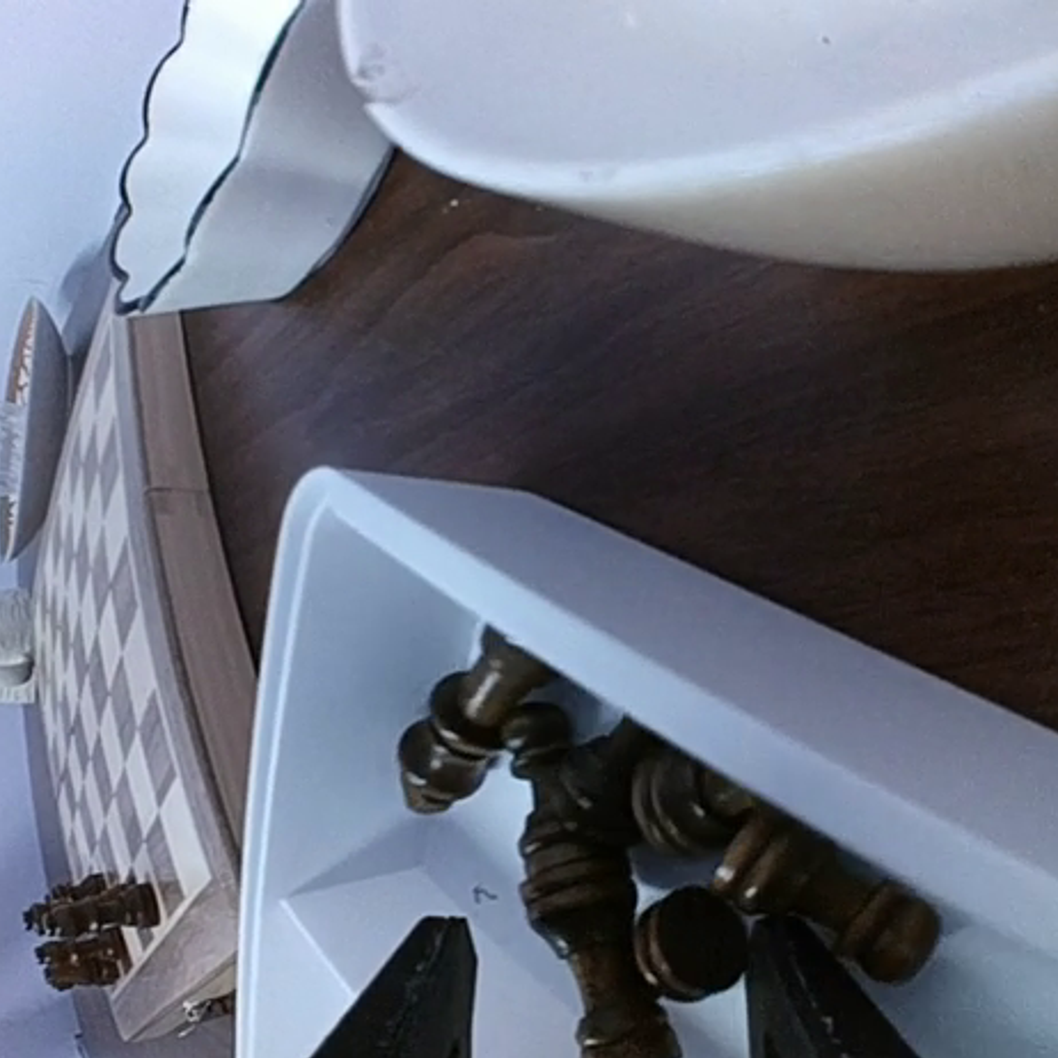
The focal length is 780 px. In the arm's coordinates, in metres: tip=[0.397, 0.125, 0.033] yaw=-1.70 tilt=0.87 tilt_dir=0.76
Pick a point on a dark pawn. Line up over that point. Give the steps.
Dark pawn: pixel (782, 869)
Going straight down, the gripper lands at: (610, 959)
Gap right in the picture: about 0.020 m
Gap up in the picture: about 0.015 m
Picture right, in the arm's axes = (cos(yaw), sin(yaw)) = (cos(-1.70), sin(-1.70)) = (-0.129, -0.992)
Picture up, in the arm's axes = (-sin(yaw), cos(yaw)) = (0.992, -0.129)
Move = gap right * picture right + gap up * picture up = 0.020 * (-0.129, -0.992) + 0.015 * (0.992, -0.129) = (0.012, -0.022) m
Goal = tip + move = (0.397, 0.125) + (0.012, -0.022) = (0.409, 0.103) m
Distance to move = sqrt(0.012^2 + (-0.022)^2) = 0.025 m
Lined up before the move (within 0.02 m)? 0.025 >= 0.02, so no
